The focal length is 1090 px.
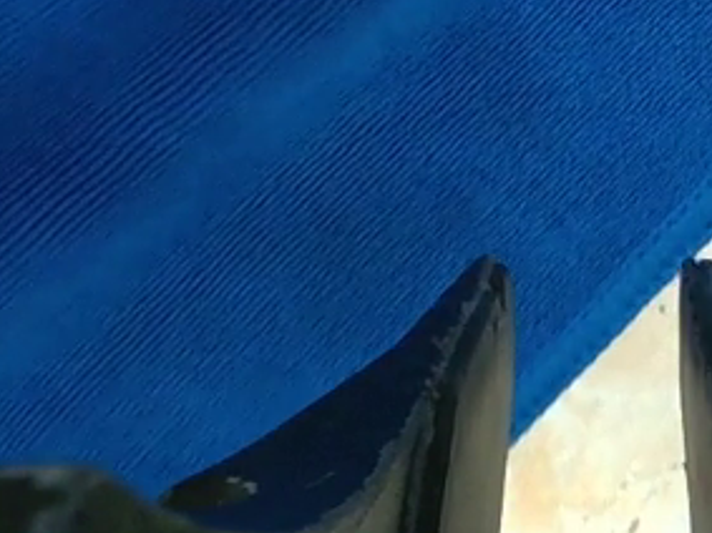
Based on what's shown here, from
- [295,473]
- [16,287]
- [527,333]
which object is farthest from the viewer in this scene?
[527,333]

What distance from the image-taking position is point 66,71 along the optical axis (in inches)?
6.37

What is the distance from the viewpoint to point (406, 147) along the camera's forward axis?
0.583ft

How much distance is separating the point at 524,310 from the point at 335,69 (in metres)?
0.056

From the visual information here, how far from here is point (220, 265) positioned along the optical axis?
177mm

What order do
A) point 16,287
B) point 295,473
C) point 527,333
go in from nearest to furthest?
point 295,473 → point 16,287 → point 527,333

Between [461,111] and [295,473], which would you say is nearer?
[295,473]

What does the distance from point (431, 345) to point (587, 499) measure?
0.115m

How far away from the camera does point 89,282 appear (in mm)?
173

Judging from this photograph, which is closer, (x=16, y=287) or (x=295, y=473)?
(x=295, y=473)

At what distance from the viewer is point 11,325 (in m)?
0.173

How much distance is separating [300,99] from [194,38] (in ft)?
0.058

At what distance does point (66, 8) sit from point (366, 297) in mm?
63

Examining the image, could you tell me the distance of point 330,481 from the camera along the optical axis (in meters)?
0.080

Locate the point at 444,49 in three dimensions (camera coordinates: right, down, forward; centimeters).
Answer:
(1.4, -3.5, 17.4)

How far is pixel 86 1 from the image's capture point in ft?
0.521

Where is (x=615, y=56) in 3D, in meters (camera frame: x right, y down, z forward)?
(0.044, -0.036, 0.182)

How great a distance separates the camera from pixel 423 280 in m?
0.185

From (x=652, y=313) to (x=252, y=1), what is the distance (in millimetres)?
95

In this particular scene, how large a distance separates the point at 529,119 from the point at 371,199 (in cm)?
3.0

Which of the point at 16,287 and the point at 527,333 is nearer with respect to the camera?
the point at 16,287

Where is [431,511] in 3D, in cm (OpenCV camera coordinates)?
(0.6, 1.8, 8.2)

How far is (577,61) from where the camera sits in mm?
181
